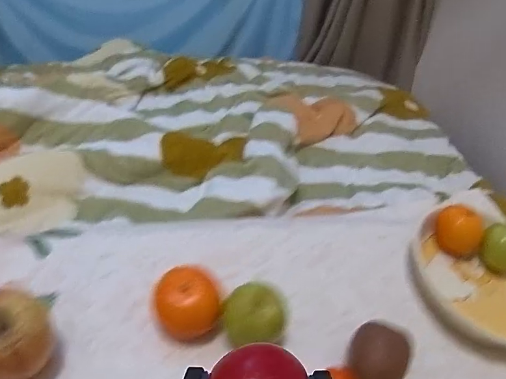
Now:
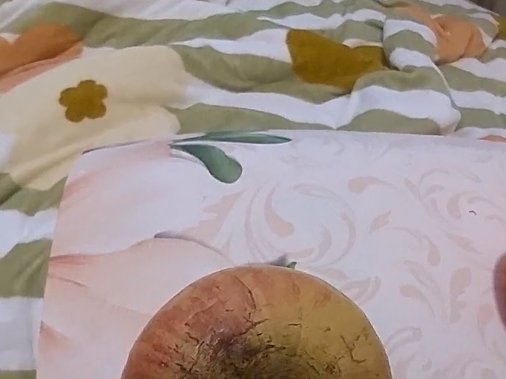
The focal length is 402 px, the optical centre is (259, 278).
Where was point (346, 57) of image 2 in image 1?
[206, 153]
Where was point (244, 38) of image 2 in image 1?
[134, 140]
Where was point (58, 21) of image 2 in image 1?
[2, 124]
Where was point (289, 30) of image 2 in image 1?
[165, 133]
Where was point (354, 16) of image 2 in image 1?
[235, 110]
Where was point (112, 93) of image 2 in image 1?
[34, 187]
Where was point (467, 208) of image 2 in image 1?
[162, 267]
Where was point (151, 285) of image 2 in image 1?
hidden
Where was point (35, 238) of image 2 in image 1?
out of view
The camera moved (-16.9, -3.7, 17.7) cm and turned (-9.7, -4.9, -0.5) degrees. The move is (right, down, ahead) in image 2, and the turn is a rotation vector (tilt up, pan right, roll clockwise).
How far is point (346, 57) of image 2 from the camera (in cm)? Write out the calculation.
In image 1: (206, 153)
Lens distortion: too large to triangulate
Depth by eye ≈ 52.6 cm
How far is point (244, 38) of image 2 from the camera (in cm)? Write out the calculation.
In image 1: (134, 140)
Lens distortion: too large to triangulate
Depth by eye ≈ 53.7 cm
